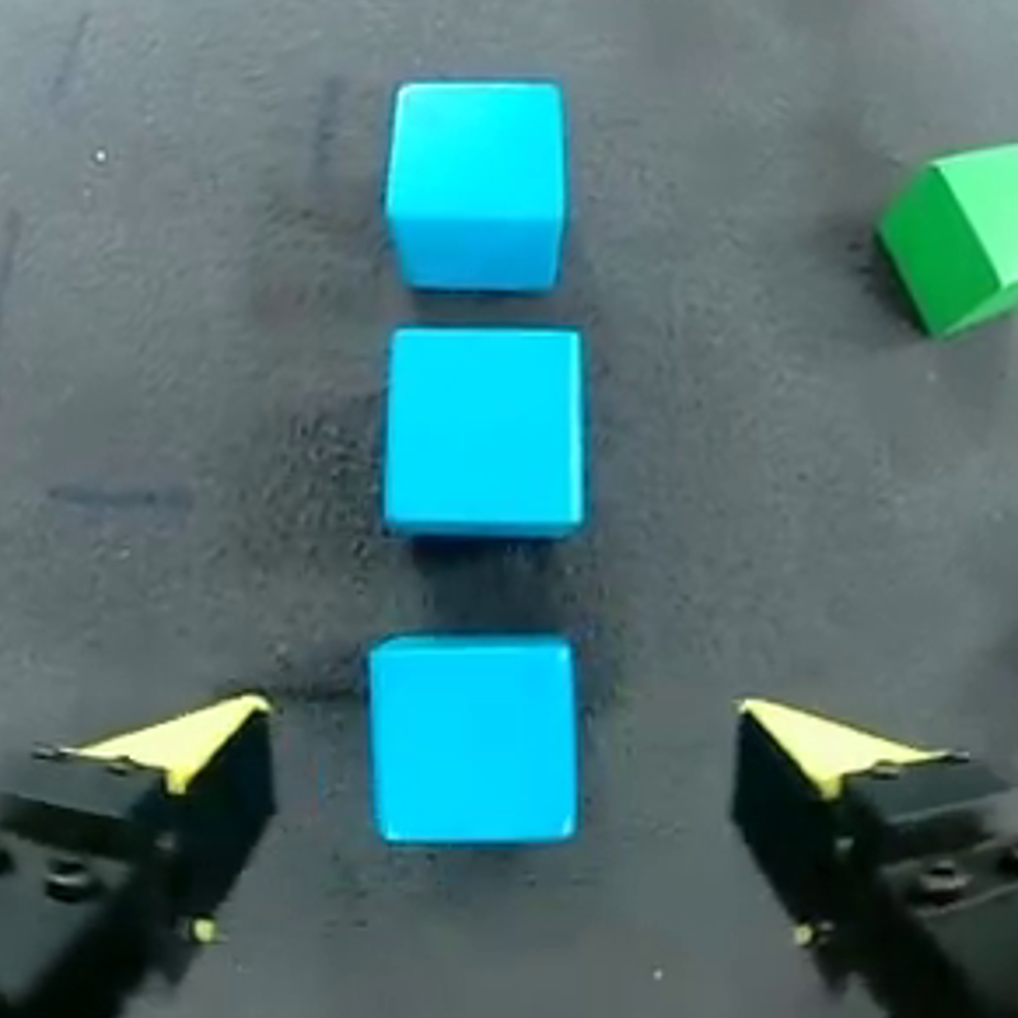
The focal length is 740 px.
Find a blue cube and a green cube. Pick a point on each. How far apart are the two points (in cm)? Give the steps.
Blue cube: at (477, 152), depth ≈ 12.2 cm
Green cube: at (974, 232), depth ≈ 11.9 cm
Offset in the image plane ≈ 9.8 cm
Depth offset = 12.2 − 11.9 = 0.3 cm
Distance = √(offset in the image plane² + depth offset²) = √(9.8² + 0.3²) = 9.8 cm
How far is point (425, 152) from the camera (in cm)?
12.2
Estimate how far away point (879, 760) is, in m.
0.081
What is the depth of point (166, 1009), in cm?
11.7
